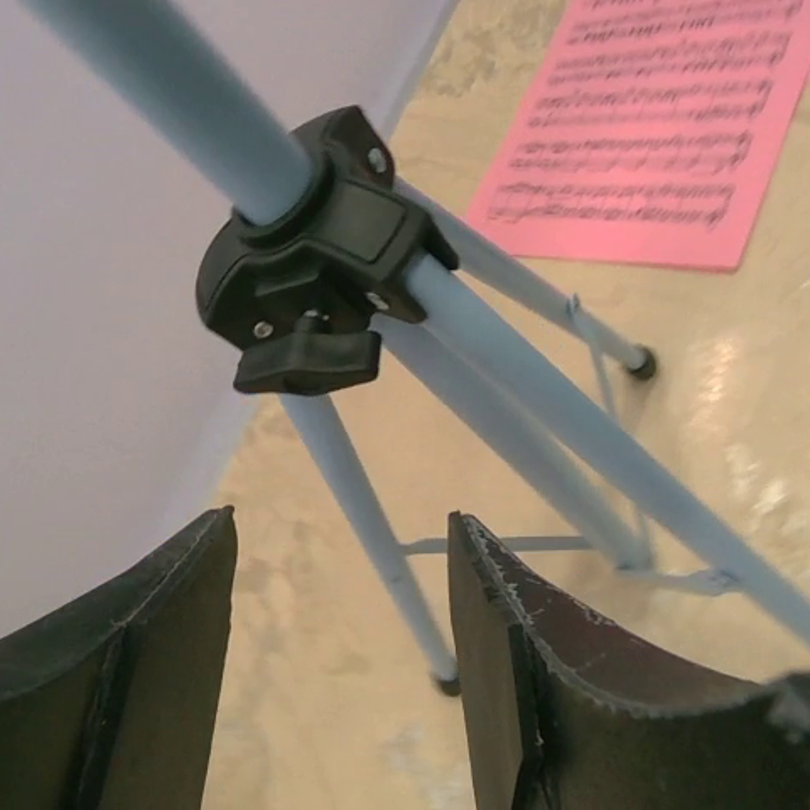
Imagine a barrier running down the right edge of the frame. Which would be nearer to it sideways, the tripod leg located at (485,409) or the black tripod hub located at (301,274)?
Answer:
the tripod leg
A vertical partition drawn in the image halfway between the tripod leg located at (485,409) and the black tripod hub located at (301,274) splits the picture in two. Which part holds the tripod leg located at (485,409): left or right?
Answer:
right
For a time-of-flight sensor at the lens, would the black tripod hub located at (301,274) or the tripod leg located at (485,409) return its echo earlier? Answer the tripod leg located at (485,409) or the black tripod hub located at (301,274).
Answer:
the black tripod hub
